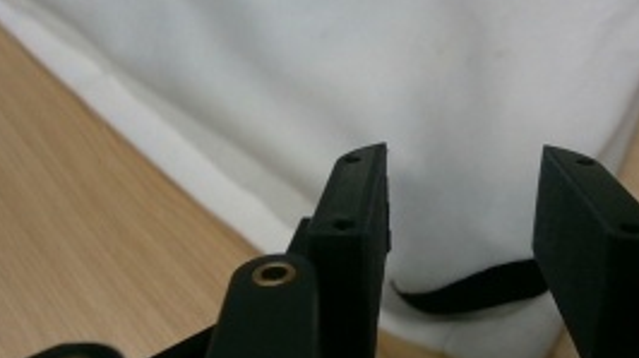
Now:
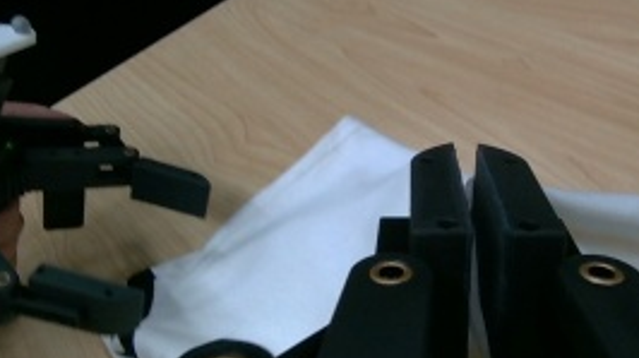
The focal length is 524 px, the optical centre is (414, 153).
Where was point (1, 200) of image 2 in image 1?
out of view
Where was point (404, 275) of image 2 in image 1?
on the gripper
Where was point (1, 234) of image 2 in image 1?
out of view
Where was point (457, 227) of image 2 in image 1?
on the gripper
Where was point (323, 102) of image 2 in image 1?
out of view
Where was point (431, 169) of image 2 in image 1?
on the gripper
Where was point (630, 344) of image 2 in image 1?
on the gripper
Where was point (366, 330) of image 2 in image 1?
on the gripper
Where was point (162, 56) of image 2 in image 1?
out of view
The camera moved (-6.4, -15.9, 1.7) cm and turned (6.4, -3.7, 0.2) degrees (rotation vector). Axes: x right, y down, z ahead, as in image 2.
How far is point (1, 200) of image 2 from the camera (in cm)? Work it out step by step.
Match in image 1: out of view, so can't triangulate
Depth by eye ~ 23.6 cm
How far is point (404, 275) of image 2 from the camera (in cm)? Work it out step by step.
Match in image 1: it moves with the camera, so can't triangulate
Depth by eye ~ 7.0 cm
